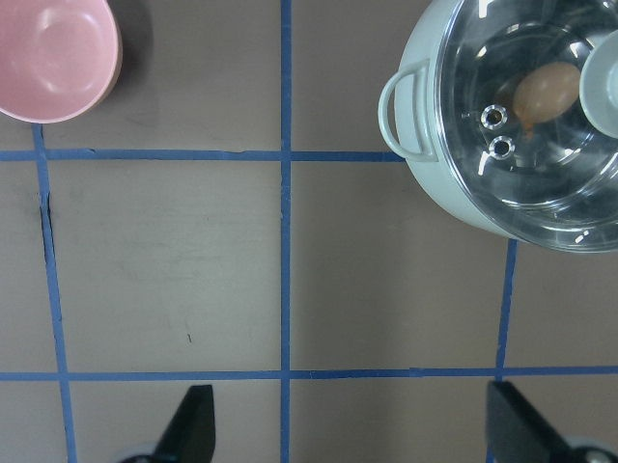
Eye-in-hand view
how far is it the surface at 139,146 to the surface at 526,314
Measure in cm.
44.1cm

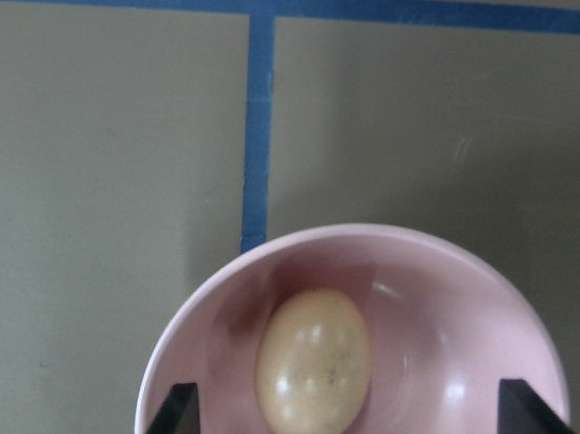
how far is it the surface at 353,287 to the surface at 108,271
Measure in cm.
9.9cm

